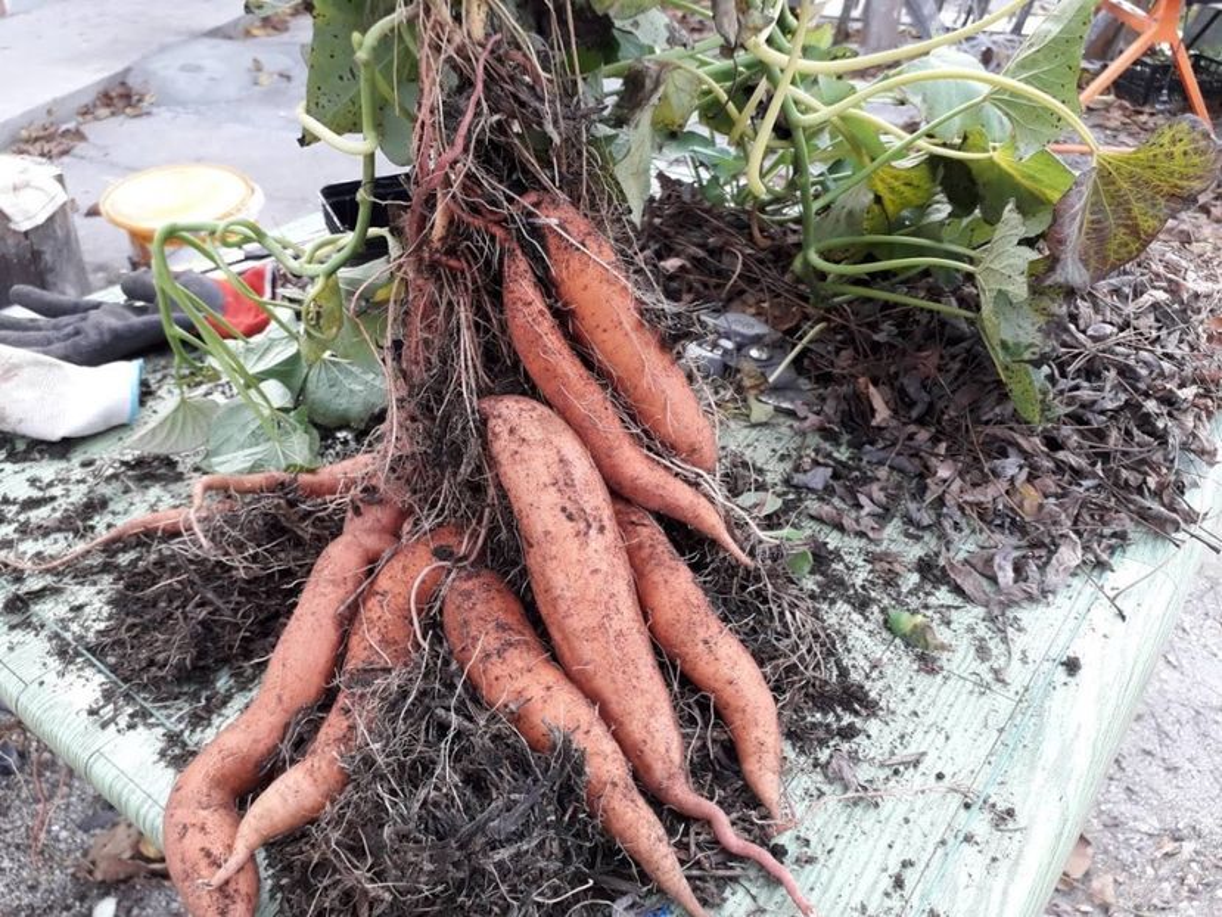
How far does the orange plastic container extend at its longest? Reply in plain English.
Along its longest axis, the orange plastic container measures 16.1 cm.
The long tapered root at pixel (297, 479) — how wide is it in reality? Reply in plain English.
The width of the long tapered root at pixel (297, 479) is 1.9 cm.
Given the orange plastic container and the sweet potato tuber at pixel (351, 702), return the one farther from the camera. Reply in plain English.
Between the orange plastic container and the sweet potato tuber at pixel (351, 702), the greater distance from the camera belongs to the orange plastic container.
